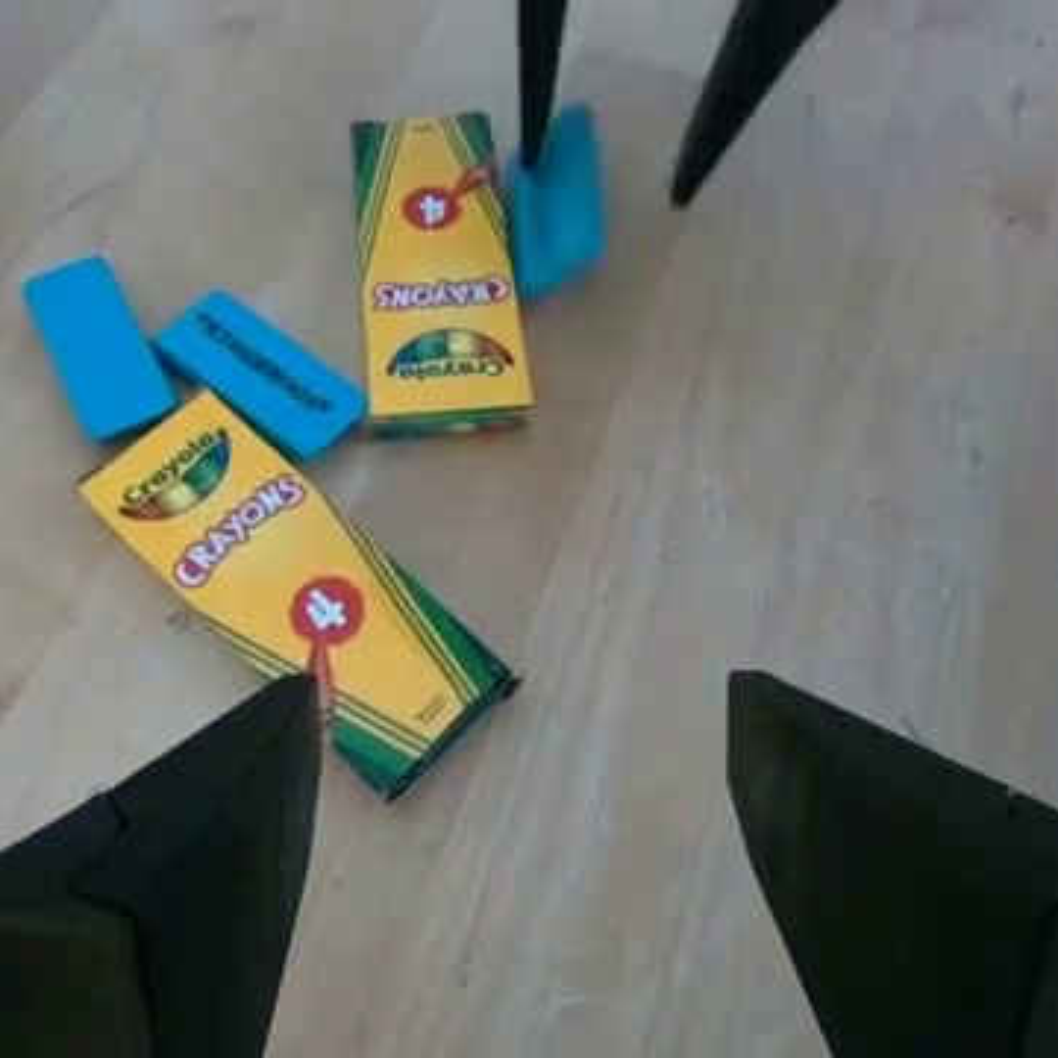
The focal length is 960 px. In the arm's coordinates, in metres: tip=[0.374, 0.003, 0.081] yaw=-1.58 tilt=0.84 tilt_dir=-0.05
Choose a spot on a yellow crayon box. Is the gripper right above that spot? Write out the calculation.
Yellow crayon box: at (318, 612)
Where the gripper would land: (459, 847)
Offset right in the image ~ -0.028 m
Offset up in the image ~ 0.043 m
Image right, in the arm's axes = (cos(yaw), sin(yaw)) = (cos(-1.58), sin(-1.58)) = (-0.009, -1.000)
Image up, in the arm's axes = (-sin(yaw), cos(yaw)) = (1.000, -0.009)
Move = offset right * image right + offset up * image up = -0.028 * (-0.009, -1.000) + 0.043 * (1.000, -0.009) = (0.043, 0.028) m
New position = tip + move = (0.374, 0.003) + (0.043, 0.028) = (0.417, 0.031) m
Distance to move = sqrt(0.043**2 + 0.028**2) = 0.051 m
Lined up (within 0.02 m)? 0.051 >= 0.02, so no
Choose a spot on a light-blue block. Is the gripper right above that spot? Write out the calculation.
Light-blue block: at (116, 383)
Where the gripper would land: (459, 847)
Offset right in the image ~ -0.079 m
Offset up in the image ~ 0.101 m
Image right, in the arm's axes = (cos(yaw), sin(yaw)) = (cos(-1.58), sin(-1.58)) = (-0.009, -1.000)
Image up, in the arm's axes = (-sin(yaw), cos(yaw)) = (1.000, -0.009)
Move = offset right * image right + offset up * image up = -0.079 * (-0.009, -1.000) + 0.101 * (1.000, -0.009) = (0.102, 0.078) m
New position = tip + move = (0.374, 0.003) + (0.102, 0.078) = (0.476, 0.081) m
Distance to move = sqrt(0.102**2 + 0.078**2) = 0.128 m
Lined up (within 0.02 m)? 0.128 >= 0.02, so no
